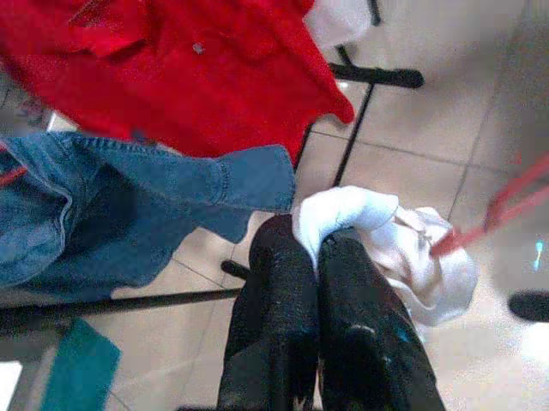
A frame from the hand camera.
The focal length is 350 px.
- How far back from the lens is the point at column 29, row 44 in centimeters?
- 39.9 cm.
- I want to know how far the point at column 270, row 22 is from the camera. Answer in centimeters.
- 47.1 cm.
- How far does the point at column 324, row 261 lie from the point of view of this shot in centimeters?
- 7.2 cm.
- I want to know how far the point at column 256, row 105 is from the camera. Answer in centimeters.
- 60.1 cm.
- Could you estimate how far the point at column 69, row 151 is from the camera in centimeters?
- 29.9 cm.
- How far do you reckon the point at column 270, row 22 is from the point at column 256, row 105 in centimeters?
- 15.3 cm.
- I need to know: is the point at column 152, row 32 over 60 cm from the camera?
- No.
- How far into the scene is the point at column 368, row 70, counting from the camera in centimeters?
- 92.3 cm.
